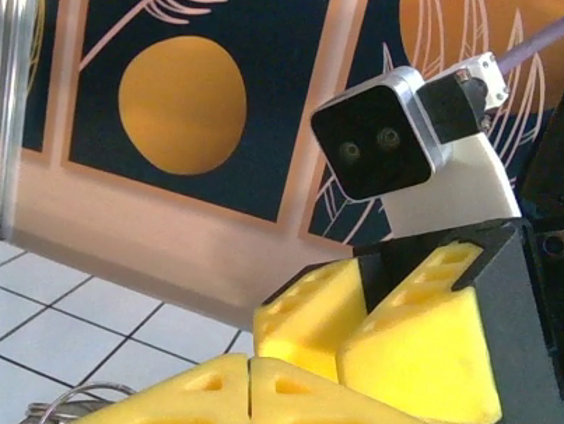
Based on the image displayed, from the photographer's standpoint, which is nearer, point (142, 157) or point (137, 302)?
point (137, 302)

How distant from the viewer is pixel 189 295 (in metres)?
0.761

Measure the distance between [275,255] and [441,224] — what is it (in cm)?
51.6

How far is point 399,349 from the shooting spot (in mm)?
140

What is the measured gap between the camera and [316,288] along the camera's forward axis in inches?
7.57

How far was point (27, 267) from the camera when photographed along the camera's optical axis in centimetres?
66.5

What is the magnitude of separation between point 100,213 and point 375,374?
688 mm

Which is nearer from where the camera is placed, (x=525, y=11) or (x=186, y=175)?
(x=525, y=11)

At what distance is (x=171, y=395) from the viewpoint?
7.7cm

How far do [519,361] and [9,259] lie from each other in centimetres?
66.3

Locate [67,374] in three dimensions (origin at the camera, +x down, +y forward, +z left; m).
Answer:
(0.152, 0.510, 0.201)

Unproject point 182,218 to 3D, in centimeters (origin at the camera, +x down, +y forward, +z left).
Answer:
(0.9, 74.1, 13.5)

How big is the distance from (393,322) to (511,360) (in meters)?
0.034

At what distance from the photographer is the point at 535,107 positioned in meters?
0.614

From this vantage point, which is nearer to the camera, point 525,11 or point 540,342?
point 540,342

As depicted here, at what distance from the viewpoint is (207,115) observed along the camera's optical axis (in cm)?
69.7

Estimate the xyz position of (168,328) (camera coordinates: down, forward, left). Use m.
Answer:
(0.131, 0.624, 0.129)

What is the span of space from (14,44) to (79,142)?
0.155 meters

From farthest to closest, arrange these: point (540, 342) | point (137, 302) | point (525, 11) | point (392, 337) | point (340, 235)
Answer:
point (340, 235)
point (137, 302)
point (525, 11)
point (540, 342)
point (392, 337)

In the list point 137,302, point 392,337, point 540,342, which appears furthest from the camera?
point 137,302

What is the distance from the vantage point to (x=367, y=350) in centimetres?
14.0

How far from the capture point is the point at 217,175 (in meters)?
0.716

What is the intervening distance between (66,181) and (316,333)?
67.0 cm
